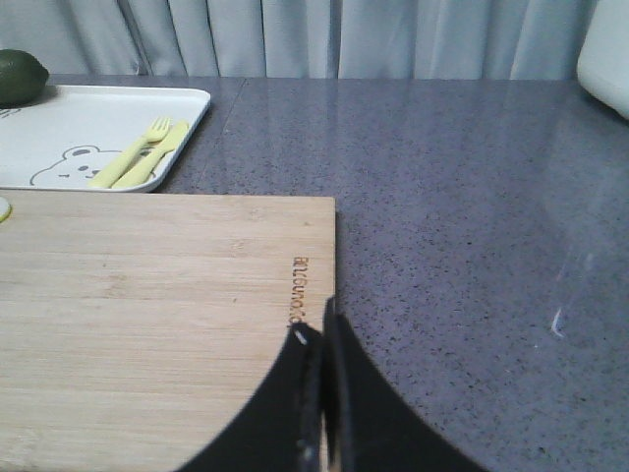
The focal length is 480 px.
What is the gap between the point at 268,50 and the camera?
27.90 inches

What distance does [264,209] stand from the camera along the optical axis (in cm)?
39.5

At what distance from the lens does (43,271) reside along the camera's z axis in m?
0.33

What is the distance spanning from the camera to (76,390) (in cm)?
25.3

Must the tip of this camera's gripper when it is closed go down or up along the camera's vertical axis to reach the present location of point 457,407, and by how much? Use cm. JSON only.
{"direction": "down", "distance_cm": 6.7}

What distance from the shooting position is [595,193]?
1.478 feet

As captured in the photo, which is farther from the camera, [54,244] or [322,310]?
[54,244]

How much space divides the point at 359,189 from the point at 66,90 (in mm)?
443

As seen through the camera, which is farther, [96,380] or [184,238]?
[184,238]

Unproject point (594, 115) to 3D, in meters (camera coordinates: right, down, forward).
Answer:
(0.352, -0.136, 0.608)

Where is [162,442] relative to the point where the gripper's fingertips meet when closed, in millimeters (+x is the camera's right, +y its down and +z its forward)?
(-73, 71, 113)

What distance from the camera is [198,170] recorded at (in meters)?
0.49

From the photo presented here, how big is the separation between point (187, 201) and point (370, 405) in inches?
13.77

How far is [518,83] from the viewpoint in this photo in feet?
2.32

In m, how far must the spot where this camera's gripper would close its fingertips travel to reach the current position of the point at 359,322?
0.20

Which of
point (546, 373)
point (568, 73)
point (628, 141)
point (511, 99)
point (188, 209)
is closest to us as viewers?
point (546, 373)

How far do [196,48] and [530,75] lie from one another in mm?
491

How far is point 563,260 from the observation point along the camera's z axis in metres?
0.37

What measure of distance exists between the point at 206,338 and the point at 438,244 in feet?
0.65

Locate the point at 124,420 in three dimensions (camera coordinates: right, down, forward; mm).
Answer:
(-92, 96, 239)

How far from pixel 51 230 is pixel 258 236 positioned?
157 millimetres

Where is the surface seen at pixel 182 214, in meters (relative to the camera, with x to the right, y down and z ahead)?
(-0.103, -0.008, 0.388)

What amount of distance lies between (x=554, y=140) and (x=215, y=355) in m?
0.46

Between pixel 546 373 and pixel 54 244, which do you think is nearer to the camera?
pixel 546 373

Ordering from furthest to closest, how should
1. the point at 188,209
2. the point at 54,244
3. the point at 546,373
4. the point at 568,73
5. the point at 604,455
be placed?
the point at 568,73 → the point at 188,209 → the point at 54,244 → the point at 546,373 → the point at 604,455

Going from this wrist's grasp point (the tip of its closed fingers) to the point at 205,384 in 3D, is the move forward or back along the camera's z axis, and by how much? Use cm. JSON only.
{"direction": "forward", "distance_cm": 13.9}

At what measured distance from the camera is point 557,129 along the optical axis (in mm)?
573
